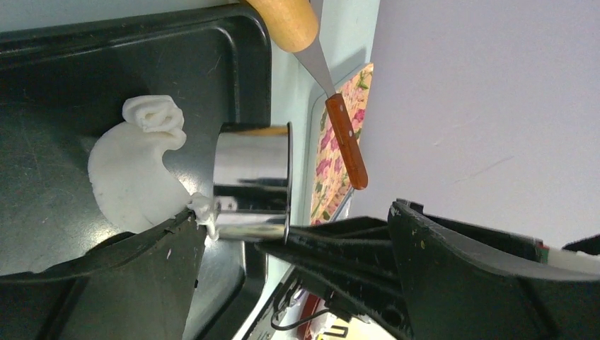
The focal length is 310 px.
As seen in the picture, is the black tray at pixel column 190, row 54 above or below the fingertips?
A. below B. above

B. above

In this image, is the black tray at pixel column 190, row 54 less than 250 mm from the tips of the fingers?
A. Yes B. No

A. Yes

